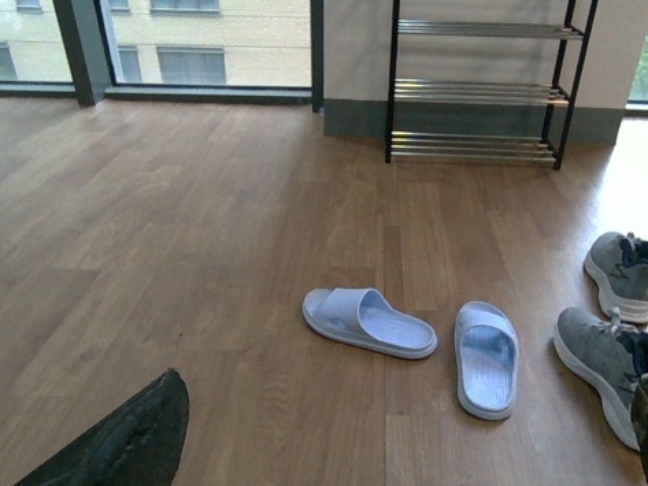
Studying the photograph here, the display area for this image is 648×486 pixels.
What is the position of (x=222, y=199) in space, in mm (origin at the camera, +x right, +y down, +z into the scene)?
(-246, -105, 1362)

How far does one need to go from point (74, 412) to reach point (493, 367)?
0.59 metres

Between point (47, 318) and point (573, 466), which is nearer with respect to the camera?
point (573, 466)

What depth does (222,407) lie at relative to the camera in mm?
750

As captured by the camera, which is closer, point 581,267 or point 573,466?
point 573,466

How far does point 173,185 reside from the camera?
143.5cm

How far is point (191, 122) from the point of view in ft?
6.22

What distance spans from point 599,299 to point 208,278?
2.337ft

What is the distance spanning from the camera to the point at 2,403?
2.522 feet

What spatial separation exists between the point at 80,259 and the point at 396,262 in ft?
2.08

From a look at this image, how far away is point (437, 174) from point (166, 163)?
2.463 feet

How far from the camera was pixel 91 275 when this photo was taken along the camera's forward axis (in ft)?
3.50

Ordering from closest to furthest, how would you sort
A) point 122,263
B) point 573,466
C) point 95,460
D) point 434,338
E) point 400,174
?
point 95,460 < point 573,466 < point 434,338 < point 122,263 < point 400,174

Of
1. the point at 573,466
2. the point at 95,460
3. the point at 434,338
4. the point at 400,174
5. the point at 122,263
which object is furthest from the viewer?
the point at 400,174

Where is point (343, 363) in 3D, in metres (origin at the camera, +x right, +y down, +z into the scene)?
(0.030, 0.183, 0.822)

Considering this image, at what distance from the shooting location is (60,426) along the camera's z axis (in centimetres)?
72.5

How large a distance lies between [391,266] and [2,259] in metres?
0.78

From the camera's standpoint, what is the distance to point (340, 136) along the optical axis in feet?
5.72

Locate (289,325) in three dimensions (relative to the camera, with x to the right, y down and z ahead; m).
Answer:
(-0.056, 0.137, 0.907)

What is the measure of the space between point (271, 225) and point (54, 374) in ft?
1.82

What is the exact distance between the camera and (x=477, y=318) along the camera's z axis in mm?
841

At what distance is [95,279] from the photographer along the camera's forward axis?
1.05 metres

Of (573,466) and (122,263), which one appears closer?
(573,466)
